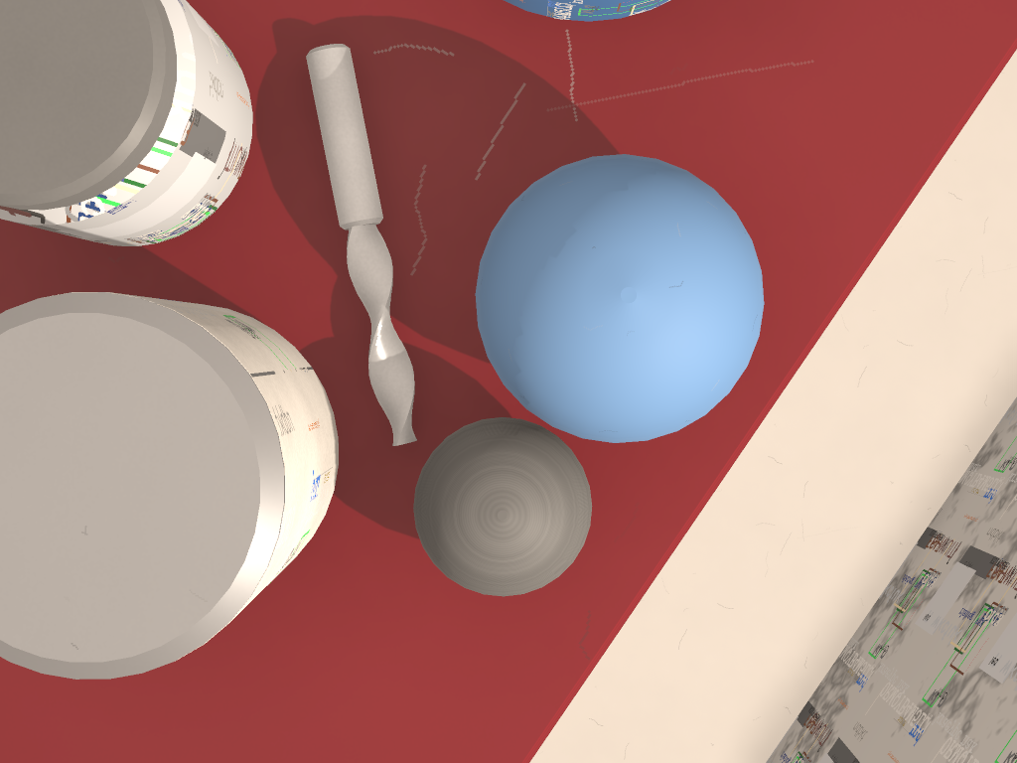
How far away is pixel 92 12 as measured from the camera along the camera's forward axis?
0.324 meters

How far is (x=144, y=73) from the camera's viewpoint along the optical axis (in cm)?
32.5

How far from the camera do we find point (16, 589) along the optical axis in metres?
0.319

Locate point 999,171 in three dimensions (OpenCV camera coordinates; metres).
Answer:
(0.391, -0.167, 1.349)

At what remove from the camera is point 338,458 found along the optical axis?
423 millimetres

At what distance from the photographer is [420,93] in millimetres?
426

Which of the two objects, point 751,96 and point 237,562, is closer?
point 237,562

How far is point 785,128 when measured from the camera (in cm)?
42.7

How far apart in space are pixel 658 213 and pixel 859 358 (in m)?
1.017

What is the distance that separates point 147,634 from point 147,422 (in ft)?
0.131

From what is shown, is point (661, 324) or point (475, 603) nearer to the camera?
point (661, 324)

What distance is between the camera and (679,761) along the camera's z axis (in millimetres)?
1360

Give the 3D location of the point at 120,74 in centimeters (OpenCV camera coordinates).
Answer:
(-7.4, -5.9, 32.5)

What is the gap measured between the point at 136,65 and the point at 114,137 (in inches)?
0.57

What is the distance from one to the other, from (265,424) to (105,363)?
0.105ft

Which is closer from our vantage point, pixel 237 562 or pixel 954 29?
pixel 237 562

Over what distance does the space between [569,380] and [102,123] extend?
0.113 m

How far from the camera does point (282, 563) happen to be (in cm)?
36.2

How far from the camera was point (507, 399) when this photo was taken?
428mm

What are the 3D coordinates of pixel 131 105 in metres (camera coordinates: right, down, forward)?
(-0.072, -0.053, 0.325)

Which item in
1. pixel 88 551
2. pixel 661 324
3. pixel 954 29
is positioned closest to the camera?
pixel 88 551

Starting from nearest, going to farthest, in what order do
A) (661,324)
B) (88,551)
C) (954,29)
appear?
(88,551) < (661,324) < (954,29)

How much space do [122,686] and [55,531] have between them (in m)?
0.122
